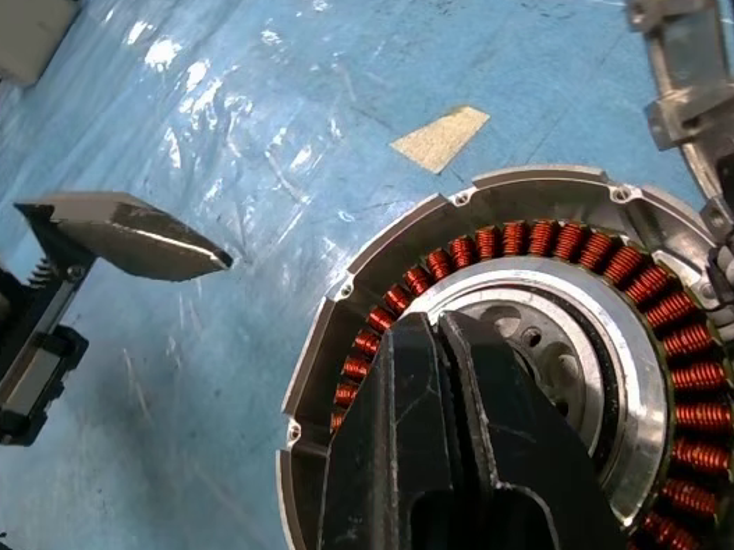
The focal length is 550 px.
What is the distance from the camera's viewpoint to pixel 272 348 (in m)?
0.189

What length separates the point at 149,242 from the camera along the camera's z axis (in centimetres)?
16.0

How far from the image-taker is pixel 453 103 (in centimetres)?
18.1

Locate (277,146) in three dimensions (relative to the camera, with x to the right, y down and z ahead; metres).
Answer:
(-0.039, -0.056, 0.242)

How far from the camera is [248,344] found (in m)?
0.199

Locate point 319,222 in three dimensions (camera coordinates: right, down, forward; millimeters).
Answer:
(-17, -19, 202)

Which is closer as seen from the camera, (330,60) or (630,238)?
(630,238)

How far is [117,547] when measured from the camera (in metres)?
0.203

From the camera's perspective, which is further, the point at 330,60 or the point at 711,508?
the point at 330,60

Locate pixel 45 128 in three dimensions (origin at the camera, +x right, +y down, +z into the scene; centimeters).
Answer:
(-31.3, -14.2, 53.3)

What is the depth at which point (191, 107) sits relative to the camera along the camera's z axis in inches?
12.62

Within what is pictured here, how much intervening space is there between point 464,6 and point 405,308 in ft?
0.427

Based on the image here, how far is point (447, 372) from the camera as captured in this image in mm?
80

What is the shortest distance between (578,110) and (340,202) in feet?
0.283

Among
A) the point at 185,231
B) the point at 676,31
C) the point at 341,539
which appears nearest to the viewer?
the point at 341,539

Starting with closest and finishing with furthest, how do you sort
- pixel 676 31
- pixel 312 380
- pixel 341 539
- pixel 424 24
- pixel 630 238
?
pixel 341 539, pixel 676 31, pixel 630 238, pixel 312 380, pixel 424 24

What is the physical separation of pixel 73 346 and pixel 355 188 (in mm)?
106

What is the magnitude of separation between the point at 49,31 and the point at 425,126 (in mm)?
645

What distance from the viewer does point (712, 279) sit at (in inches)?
3.50

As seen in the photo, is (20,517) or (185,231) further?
(20,517)

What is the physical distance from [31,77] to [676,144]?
0.747 m

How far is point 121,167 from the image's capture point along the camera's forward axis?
0.351 m

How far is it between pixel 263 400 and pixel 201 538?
47 millimetres
